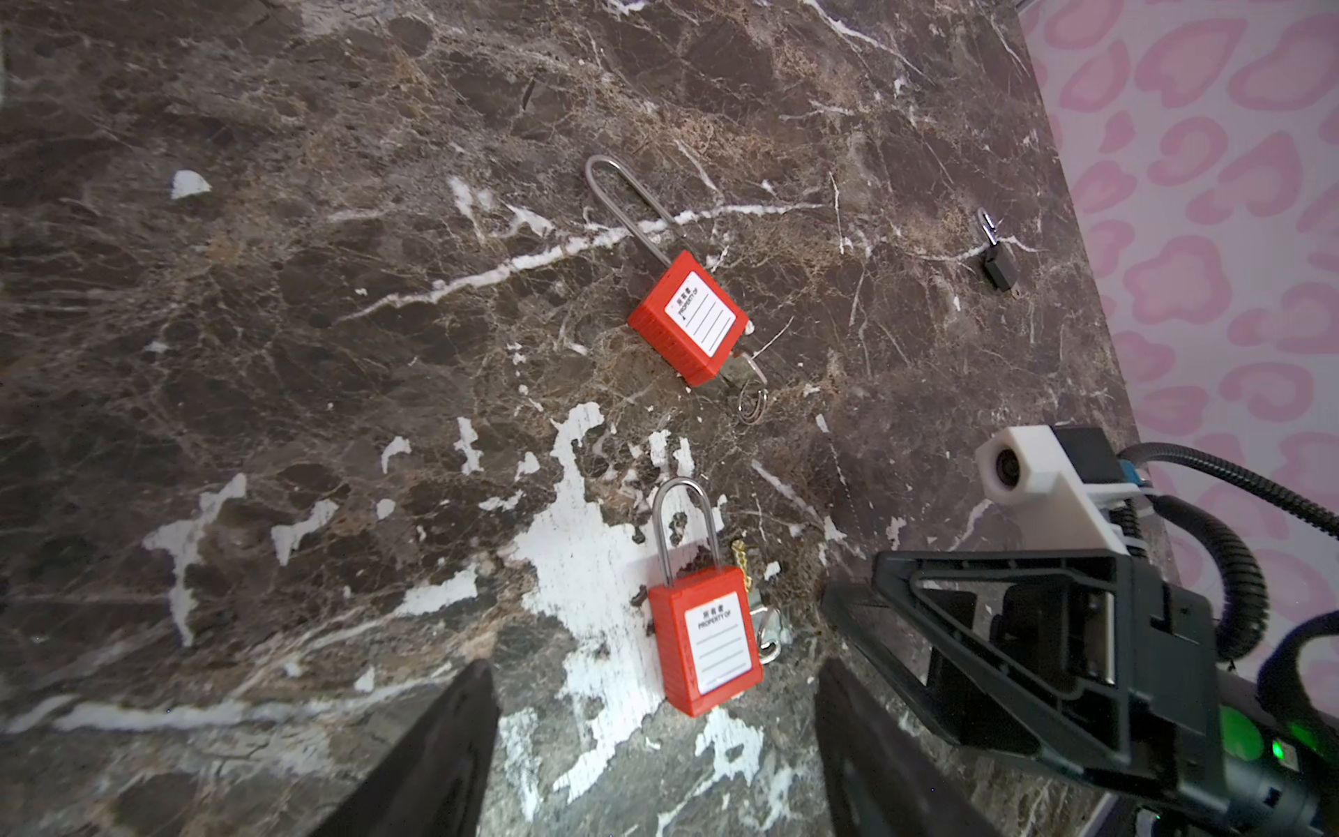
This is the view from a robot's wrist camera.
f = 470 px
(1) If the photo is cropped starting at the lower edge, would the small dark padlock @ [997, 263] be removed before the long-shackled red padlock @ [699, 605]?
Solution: No.
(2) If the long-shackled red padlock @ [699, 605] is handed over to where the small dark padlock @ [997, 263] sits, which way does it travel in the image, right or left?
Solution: Right.
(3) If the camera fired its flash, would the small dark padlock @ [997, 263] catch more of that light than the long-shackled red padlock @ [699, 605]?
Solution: No.
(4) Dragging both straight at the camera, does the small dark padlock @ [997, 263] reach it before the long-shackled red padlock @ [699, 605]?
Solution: No.
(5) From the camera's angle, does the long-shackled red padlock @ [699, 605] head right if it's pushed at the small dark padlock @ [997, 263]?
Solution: Yes.
